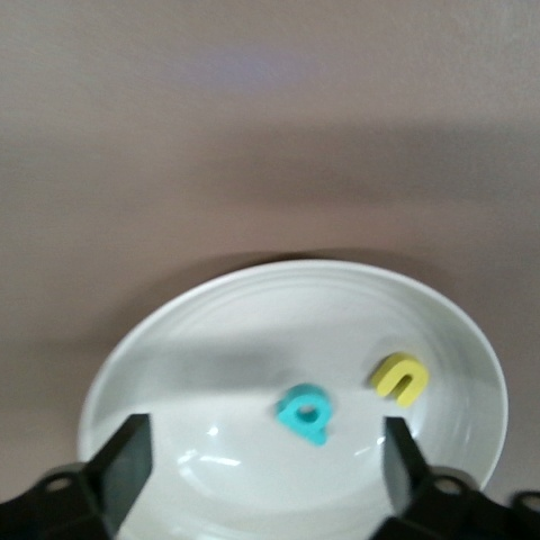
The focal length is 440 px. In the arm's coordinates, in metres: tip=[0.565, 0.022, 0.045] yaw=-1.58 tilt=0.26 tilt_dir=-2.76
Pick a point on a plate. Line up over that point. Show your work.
Plate: at (210, 362)
Where the gripper would land: (265, 361)
Gap right in the picture ≈ -0.026 m
Gap up in the picture ≈ 0.002 m
Picture right, in the arm's axes = (cos(yaw), sin(yaw)) = (cos(-1.58), sin(-1.58)) = (-0.009, -1.000)
Picture up, in the arm's axes = (-sin(yaw), cos(yaw)) = (1.000, -0.009)
Move = gap right × picture right + gap up × picture up = -0.026 × (-0.009, -1.000) + 0.002 × (1.000, -0.009) = (0.002, 0.026) m
Goal = tip + move = (0.565, 0.022) + (0.002, 0.026) = (0.567, 0.048) m
Distance to move = √(0.002² + 0.026²) = 0.026 m
Lined up already (within 0.02 m)? 0.026 ≥ 0.02, so no
